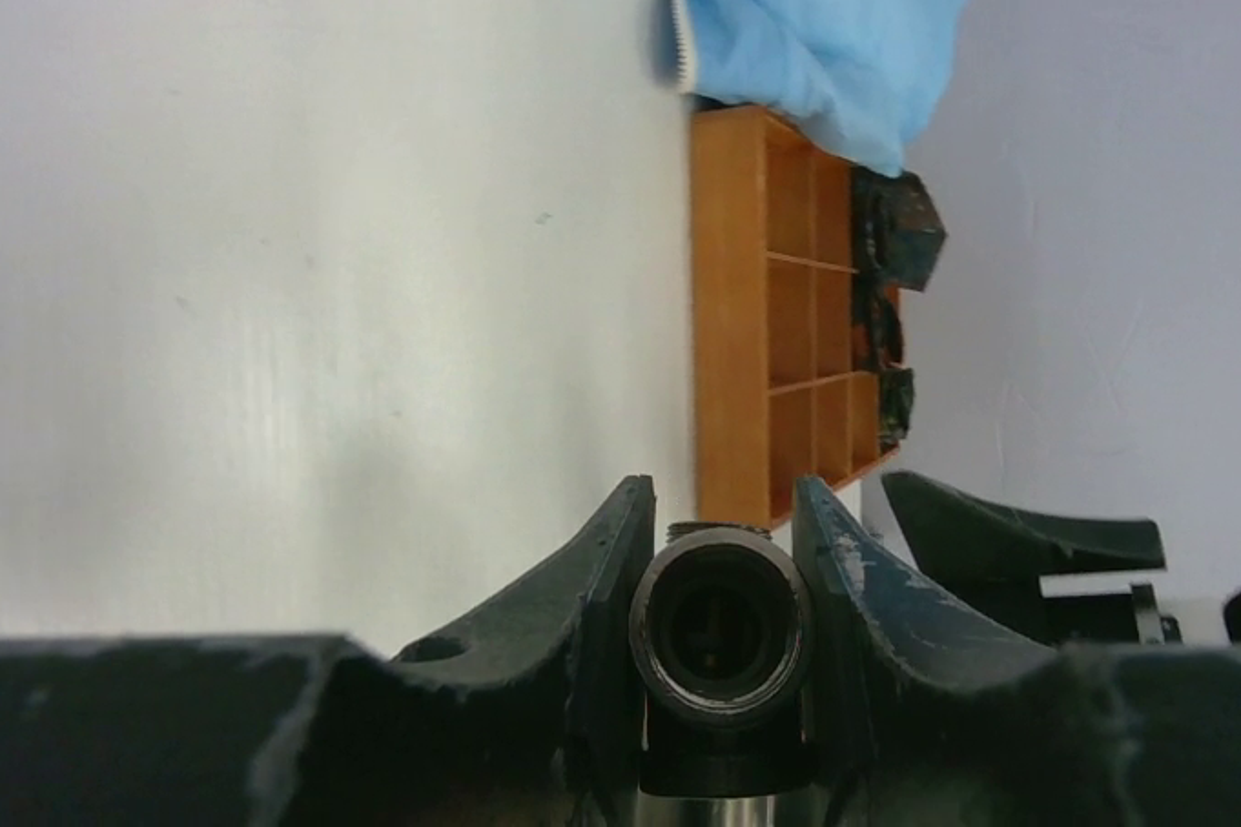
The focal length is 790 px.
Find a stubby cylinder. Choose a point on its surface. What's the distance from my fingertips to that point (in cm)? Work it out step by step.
Where the fingertips would meet: pixel (725, 490), depth ≈ 14.9 cm
Stubby cylinder: pixel (720, 625), depth ≈ 12.0 cm
Ahead = object depth - fingertip depth = 12.0 - 14.9 = -2.9 cm
Right of the fingertips ≈ 0.0 cm
Down from the fingertips ≈ 1.7 cm
Total distance = sqrt(ahead^2 + right^2 + down^2) = sqrt((-2.9)^2 + 0.0^2 + 1.7^2) = 3.4 cm
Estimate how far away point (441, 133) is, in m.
0.306
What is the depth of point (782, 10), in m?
0.453
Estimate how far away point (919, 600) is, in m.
0.088
